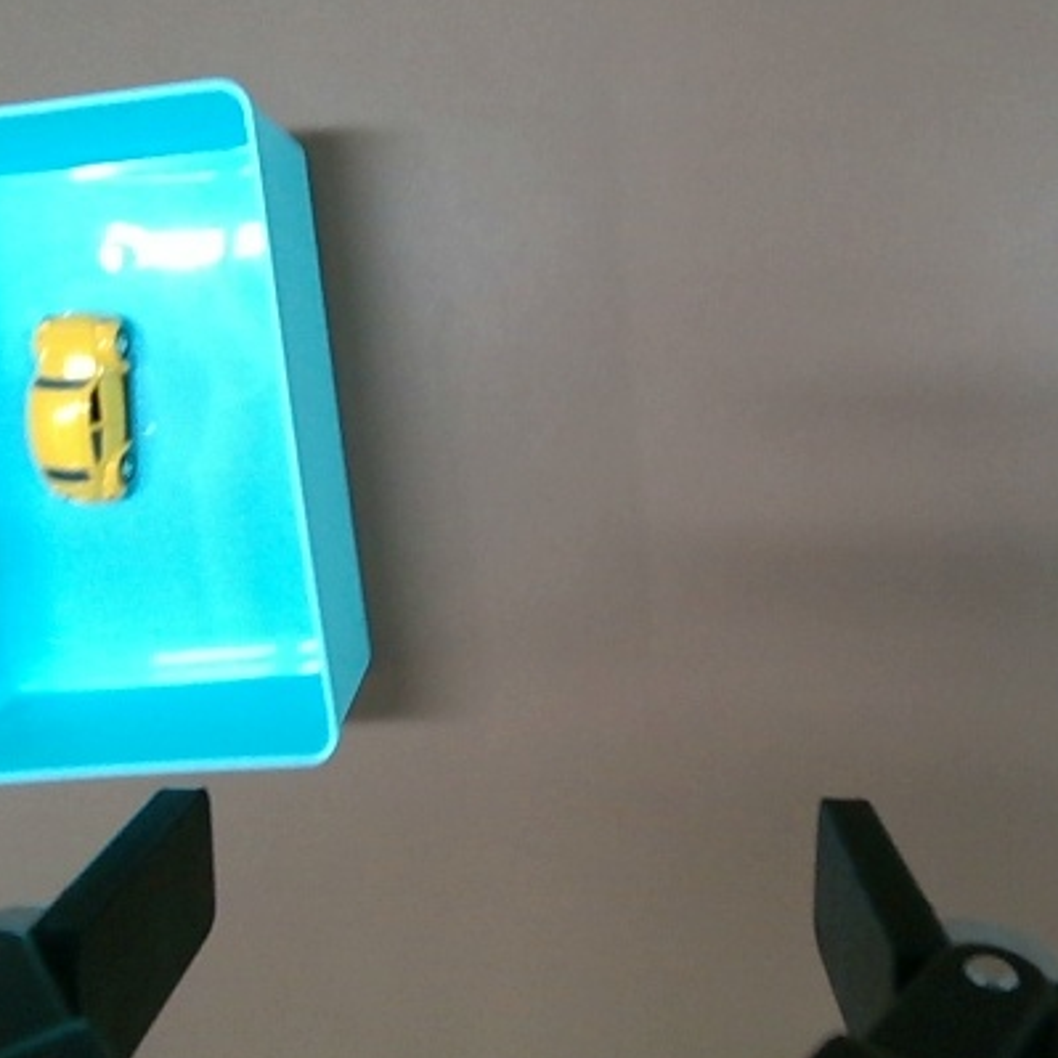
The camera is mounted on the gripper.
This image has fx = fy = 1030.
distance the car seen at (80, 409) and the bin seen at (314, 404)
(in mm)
I'd say 131 millimeters.
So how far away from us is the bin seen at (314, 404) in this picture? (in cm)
It's 52.6 centimeters away.
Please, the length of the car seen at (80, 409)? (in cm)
Around 10.3 centimeters long.
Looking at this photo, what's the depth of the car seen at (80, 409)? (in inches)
The depth is 21.5 inches.
